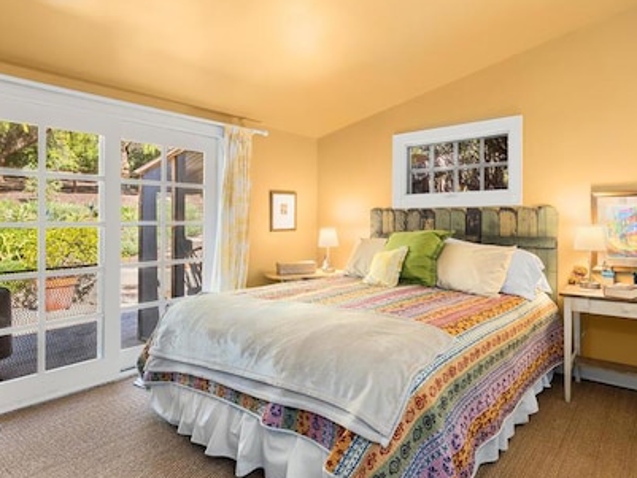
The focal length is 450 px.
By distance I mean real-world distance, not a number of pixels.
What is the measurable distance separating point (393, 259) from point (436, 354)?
1596 millimetres

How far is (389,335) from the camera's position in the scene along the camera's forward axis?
1.89 metres

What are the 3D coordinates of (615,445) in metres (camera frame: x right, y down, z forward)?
(1.59, 1.10, 2.22)

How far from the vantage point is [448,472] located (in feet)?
5.13

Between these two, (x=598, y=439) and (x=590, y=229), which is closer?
(x=598, y=439)

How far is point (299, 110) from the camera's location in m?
4.18

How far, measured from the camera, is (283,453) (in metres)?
2.01

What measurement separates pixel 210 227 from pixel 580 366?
317 cm

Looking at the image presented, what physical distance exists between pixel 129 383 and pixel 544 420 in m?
2.86

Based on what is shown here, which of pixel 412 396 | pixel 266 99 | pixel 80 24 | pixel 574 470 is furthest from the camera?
pixel 266 99

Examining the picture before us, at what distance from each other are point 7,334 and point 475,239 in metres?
3.35

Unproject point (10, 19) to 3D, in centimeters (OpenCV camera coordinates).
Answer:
(-162, -117, 257)

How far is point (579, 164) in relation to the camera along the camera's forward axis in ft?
10.3

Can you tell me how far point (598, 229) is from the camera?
2.79m

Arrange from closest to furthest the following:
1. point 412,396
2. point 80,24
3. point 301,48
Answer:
point 412,396 < point 80,24 < point 301,48

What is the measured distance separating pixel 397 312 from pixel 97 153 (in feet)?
8.01

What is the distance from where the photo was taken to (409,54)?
3341mm

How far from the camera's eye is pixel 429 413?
1637mm

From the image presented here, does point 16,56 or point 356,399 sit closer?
point 356,399

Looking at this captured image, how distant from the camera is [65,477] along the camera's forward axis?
2.28 metres

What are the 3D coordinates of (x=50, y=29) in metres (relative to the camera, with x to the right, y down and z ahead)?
(-1.48, -1.18, 2.68)

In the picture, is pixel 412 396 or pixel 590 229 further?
pixel 590 229

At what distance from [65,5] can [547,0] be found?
2854 mm
